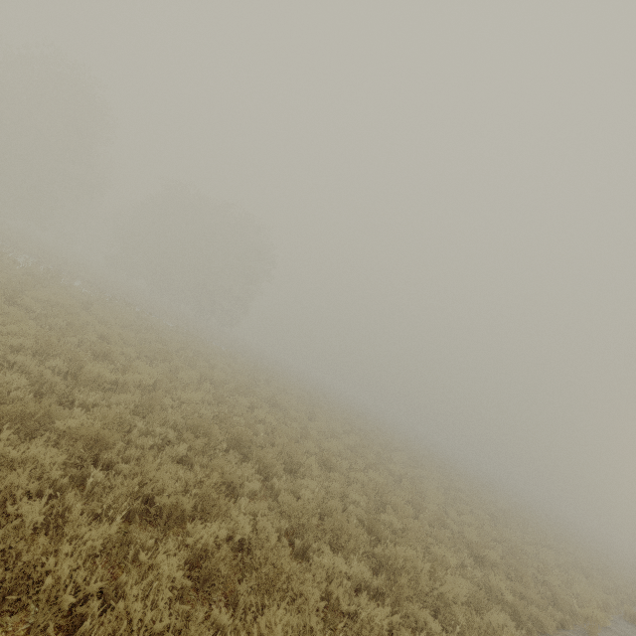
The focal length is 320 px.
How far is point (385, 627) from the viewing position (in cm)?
412

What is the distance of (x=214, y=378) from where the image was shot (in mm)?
13734

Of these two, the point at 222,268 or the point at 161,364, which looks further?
the point at 222,268

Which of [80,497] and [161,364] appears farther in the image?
[161,364]

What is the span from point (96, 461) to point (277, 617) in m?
3.52

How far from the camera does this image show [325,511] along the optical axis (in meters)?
7.05

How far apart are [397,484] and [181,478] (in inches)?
409

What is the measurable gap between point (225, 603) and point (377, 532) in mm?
4642

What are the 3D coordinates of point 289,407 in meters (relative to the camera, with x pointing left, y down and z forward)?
(1.45, 4.61, 16.31)

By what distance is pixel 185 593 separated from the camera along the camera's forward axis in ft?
11.7

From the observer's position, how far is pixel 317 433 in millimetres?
13945

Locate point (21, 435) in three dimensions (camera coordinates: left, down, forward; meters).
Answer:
(4.12, 1.64, 4.42)

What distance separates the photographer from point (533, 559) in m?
11.9

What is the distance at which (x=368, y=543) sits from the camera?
6324mm

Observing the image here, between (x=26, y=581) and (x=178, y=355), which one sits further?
(x=178, y=355)

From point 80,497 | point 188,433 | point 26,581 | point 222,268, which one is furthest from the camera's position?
point 222,268

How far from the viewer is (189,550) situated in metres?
3.96

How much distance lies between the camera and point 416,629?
522 centimetres

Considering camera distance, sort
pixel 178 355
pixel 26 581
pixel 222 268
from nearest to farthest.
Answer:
pixel 26 581 → pixel 178 355 → pixel 222 268

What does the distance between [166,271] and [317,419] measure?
33.4 metres
